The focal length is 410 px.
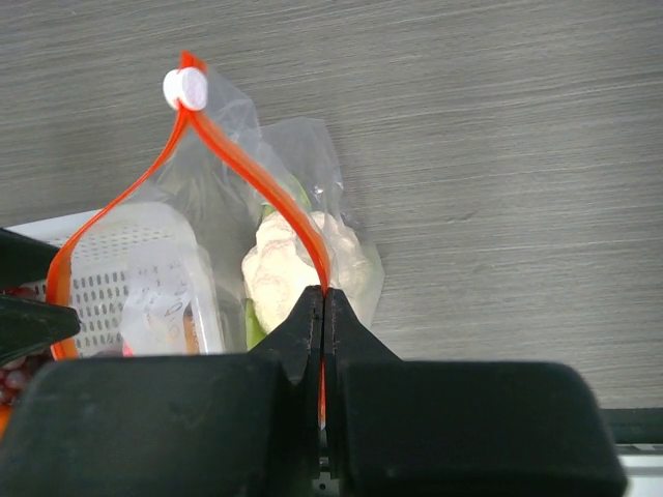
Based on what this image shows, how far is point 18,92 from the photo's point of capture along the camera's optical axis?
0.438 metres

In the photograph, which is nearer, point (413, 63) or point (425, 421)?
point (425, 421)

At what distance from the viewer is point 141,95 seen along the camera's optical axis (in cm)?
41.9

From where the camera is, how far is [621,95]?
358 millimetres

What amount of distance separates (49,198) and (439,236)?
0.415 metres

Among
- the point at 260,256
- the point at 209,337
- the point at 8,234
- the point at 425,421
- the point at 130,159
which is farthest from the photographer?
the point at 130,159

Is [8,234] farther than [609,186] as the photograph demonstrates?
No

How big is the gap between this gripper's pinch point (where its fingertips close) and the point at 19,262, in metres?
0.160

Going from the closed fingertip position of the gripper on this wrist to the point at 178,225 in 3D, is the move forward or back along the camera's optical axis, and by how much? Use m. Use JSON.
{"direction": "forward", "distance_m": 0.155}

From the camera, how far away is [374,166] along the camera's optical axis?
389 millimetres

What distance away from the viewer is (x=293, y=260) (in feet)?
1.049

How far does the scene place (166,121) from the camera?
41.6 cm

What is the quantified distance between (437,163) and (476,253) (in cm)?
9.2

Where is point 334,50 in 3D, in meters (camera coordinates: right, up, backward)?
(0.001, 0.192, -0.392)

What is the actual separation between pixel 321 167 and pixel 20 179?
13.23 inches

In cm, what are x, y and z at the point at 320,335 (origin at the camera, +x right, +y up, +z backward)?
(-0.3, -2.1, -9.8)

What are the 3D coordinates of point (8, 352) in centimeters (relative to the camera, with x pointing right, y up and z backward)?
(-13.9, -4.5, -17.2)

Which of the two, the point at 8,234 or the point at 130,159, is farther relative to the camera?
the point at 130,159

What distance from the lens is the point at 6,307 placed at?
163mm

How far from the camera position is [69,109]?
0.431m

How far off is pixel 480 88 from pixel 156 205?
0.990 ft

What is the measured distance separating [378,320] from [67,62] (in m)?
0.426

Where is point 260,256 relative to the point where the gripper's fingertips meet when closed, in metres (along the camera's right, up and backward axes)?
(-0.056, 0.011, -0.179)

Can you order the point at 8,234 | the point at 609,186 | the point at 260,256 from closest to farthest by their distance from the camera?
the point at 8,234 → the point at 260,256 → the point at 609,186

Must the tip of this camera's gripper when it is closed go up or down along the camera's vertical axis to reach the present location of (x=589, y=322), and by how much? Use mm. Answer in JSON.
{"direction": "down", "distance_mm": 50}

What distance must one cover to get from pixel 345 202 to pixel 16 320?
27.8 centimetres

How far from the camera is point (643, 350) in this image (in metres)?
0.361
